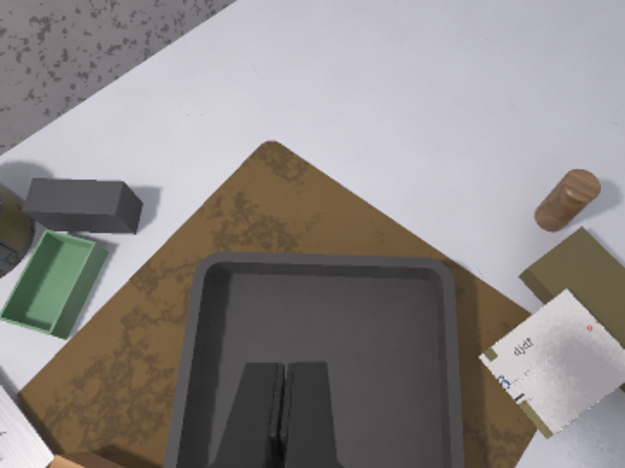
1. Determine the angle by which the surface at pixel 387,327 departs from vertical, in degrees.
90 deg
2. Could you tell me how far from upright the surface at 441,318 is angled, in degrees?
10 deg
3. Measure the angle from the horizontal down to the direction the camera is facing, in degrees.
66 deg
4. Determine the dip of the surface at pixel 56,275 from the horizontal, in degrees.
1 deg
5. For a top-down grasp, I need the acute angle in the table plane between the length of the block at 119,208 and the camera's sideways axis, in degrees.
4 deg
